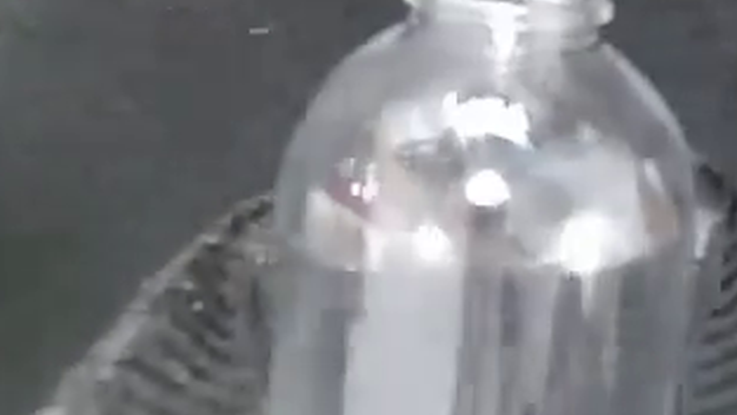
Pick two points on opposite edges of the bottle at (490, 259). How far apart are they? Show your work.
Physical size ≈ 4.3 cm
Edge pixels: (271, 259), (693, 259)
Size in the image = 693 - 271 = 422 px
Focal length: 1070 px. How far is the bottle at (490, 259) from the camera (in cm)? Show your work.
Depth = focal length * physical size / size in the image = 1070 * 4.3 / 422 = 10.9 cm
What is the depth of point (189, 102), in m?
0.138
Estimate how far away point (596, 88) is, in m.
0.110
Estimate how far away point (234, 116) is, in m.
0.138
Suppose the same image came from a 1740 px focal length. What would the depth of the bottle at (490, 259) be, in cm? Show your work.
Depth = focal length * physical size / size in the image = 1740 * 4.3 / 422 = 17.7 cm
